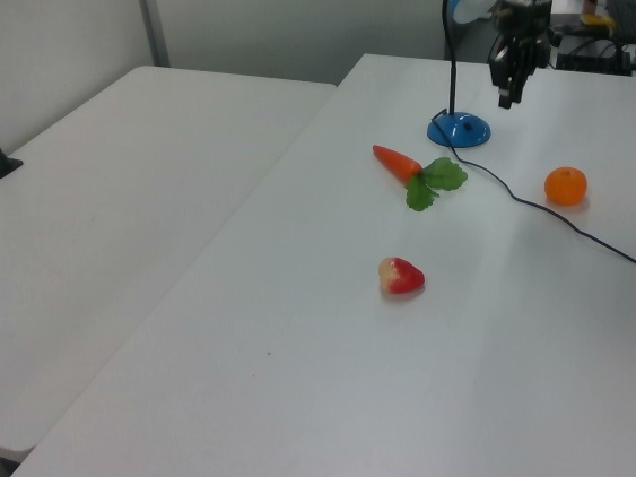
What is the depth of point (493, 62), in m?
1.080
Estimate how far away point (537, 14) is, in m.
1.047
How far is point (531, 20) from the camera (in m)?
1.052
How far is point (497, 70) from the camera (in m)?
1.095
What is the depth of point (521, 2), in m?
1.043
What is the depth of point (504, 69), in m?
1.080
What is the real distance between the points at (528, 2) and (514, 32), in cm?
4.7
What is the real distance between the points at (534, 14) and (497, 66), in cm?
9.3
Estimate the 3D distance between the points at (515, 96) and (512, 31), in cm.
13.6
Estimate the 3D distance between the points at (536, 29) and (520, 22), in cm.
2.9
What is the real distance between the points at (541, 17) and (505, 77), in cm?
10.3
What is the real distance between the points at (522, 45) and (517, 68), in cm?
3.5
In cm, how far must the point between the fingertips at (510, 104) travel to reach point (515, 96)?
1.7
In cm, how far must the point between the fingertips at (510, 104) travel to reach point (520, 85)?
3.5
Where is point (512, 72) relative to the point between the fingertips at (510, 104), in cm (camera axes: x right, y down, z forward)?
-0.9, -3.9, -5.9
